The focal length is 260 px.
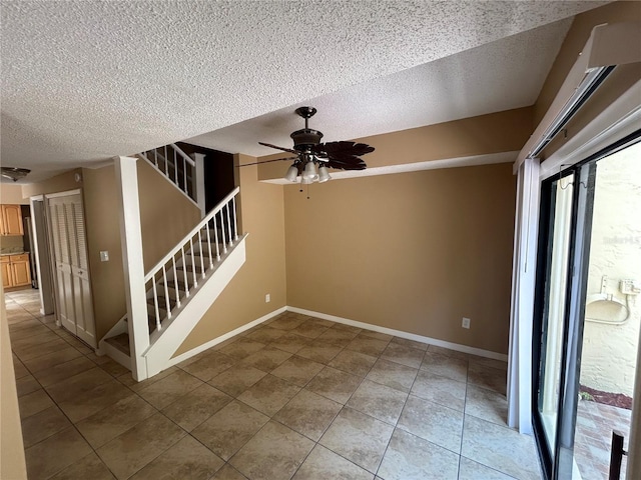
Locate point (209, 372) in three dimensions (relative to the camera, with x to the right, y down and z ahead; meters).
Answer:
(-1.18, 1.42, 2.79)

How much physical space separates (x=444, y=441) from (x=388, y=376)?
2.65 feet

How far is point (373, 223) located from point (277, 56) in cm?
277

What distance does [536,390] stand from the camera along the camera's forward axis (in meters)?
2.09

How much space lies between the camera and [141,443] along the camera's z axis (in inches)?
74.9

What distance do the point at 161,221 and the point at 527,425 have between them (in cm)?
452

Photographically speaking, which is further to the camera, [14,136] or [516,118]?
[516,118]

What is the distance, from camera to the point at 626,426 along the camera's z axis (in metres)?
1.24

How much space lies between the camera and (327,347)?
330 centimetres

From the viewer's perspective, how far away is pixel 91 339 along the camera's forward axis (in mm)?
3305

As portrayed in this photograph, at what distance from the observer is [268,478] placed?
1651 millimetres

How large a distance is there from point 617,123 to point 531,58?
0.88 m

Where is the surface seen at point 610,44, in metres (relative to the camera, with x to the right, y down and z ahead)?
(0.75, -0.51, 0.68)

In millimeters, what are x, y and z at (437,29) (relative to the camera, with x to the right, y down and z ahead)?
(393, -710, 879)

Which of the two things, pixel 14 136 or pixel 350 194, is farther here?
pixel 350 194

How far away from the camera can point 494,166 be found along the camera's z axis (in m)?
2.80

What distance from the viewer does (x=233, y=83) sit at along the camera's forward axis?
1216 millimetres

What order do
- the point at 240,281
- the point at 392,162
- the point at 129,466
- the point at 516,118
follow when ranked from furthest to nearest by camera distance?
the point at 240,281 → the point at 392,162 → the point at 516,118 → the point at 129,466

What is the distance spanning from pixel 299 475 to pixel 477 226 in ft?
9.27

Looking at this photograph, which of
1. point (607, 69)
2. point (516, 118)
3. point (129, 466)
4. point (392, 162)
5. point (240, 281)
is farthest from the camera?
point (240, 281)

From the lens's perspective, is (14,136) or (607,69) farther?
(14,136)

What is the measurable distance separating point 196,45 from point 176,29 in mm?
89

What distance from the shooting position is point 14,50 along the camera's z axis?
917 mm
